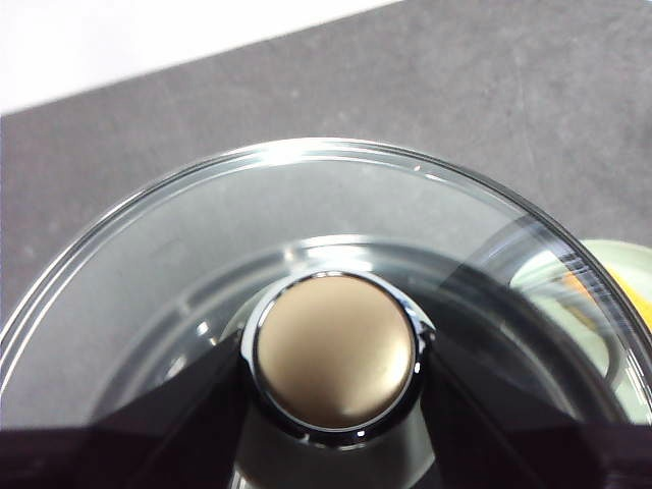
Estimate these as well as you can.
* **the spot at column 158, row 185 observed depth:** 17.8 cm.
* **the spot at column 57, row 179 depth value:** 48.0 cm.
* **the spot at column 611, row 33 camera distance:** 64.3 cm.
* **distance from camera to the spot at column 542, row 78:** 57.8 cm.
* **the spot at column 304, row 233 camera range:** 19.2 cm.
